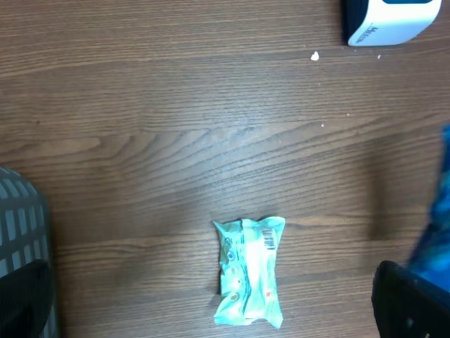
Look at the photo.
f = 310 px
Q1. For the next grasp on the teal packet, shift left or shift right?
A1. My answer: right.

Q2. After going 30 centimetres forward, am I still short of the teal packet?
A2. No.

